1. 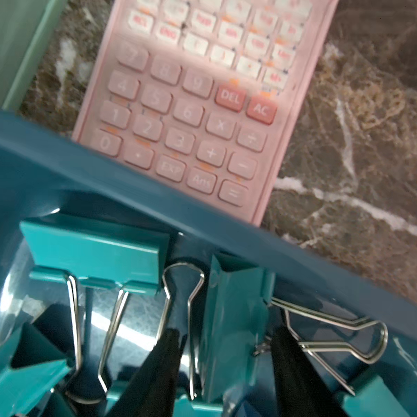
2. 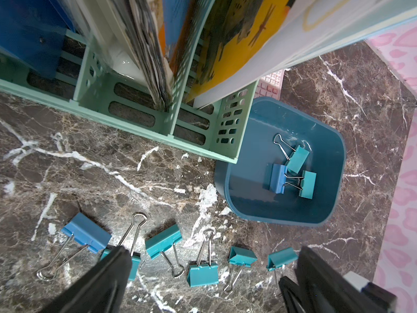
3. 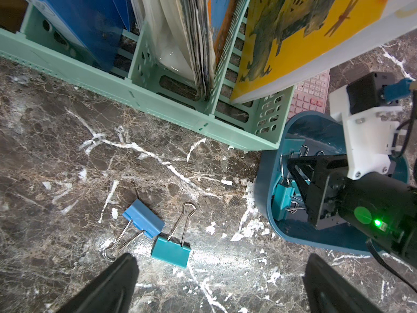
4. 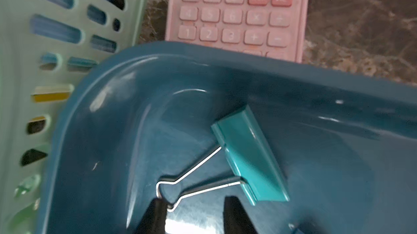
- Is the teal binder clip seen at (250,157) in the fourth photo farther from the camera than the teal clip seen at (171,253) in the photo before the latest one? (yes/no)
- No.
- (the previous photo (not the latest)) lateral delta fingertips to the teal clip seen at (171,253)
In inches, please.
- Left by 2.6 in.
